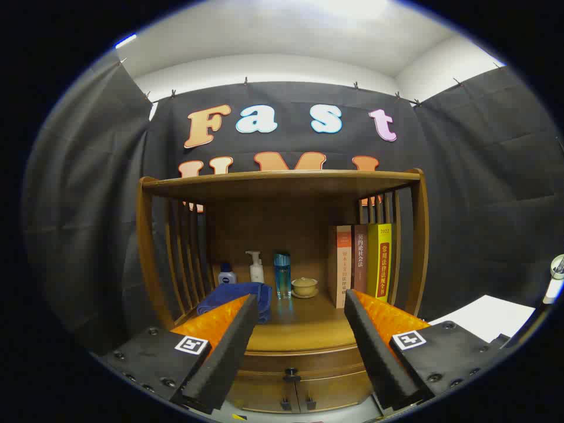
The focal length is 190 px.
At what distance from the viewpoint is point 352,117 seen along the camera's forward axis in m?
1.002

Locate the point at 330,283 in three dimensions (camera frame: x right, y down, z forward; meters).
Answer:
(0.155, 0.269, 0.573)

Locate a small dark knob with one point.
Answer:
(291, 372)

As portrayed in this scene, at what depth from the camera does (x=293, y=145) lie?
0.970m

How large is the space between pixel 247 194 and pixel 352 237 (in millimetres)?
309

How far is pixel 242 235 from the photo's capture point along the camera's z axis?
658 millimetres

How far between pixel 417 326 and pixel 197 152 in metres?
1.124

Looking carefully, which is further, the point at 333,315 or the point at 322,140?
the point at 322,140

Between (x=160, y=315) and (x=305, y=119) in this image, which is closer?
(x=160, y=315)

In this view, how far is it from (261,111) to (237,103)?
0.583 ft

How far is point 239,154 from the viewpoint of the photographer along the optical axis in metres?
0.953

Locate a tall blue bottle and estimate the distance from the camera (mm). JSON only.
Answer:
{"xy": [282, 275], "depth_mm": 589}

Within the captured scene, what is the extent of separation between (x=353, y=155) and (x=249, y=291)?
3.016 feet

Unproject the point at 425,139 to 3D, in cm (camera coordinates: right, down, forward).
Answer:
(97.5, -59.6, 97.0)

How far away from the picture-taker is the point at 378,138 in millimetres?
989

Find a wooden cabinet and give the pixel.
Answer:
[285, 188]

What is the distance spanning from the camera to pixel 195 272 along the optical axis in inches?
20.56

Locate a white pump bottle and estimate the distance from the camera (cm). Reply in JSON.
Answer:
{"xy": [255, 267], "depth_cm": 60.9}

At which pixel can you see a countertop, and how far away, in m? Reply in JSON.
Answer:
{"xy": [296, 332], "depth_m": 0.367}

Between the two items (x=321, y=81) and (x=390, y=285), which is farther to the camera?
(x=321, y=81)

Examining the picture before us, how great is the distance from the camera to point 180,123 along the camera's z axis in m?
0.944

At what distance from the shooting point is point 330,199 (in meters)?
0.654

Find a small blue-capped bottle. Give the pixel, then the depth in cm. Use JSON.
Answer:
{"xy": [227, 274], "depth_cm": 60.5}
